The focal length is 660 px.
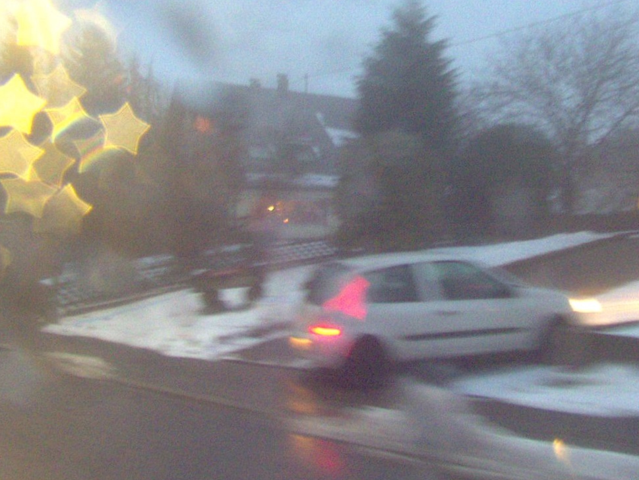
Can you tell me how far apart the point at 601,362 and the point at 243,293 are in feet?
28.2

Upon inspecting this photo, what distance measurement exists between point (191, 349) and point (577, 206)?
1723 centimetres

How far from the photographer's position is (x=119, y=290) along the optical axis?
15.1 metres

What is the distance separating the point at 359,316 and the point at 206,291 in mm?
5935

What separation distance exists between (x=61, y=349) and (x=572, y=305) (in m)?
7.67

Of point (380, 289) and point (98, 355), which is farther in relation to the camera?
point (98, 355)

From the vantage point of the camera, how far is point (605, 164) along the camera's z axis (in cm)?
2269

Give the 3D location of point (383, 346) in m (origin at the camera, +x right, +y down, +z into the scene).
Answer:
(0.71, 1.13, 7.19)

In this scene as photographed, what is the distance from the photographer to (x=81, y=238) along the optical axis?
49.9 feet

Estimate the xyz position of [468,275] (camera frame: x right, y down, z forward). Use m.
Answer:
(1.72, 0.40, 7.55)

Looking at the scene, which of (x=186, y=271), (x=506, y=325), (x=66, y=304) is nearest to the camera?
(x=506, y=325)

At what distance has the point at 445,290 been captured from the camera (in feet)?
24.4

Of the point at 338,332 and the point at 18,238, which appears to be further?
the point at 18,238

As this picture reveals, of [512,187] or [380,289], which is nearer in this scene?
[380,289]

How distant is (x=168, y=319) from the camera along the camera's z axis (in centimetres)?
1265

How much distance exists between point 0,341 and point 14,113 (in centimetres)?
2360

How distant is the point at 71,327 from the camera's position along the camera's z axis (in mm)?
13183

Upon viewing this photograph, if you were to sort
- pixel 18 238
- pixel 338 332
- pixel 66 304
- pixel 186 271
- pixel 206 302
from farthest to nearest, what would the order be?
pixel 18 238, pixel 186 271, pixel 66 304, pixel 206 302, pixel 338 332

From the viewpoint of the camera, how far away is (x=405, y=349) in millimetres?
7261

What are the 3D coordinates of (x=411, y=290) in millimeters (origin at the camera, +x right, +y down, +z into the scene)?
(1042, 558, 7398)

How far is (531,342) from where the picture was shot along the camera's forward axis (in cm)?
771

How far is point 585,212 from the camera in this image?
887 inches

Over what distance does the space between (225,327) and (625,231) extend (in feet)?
55.9
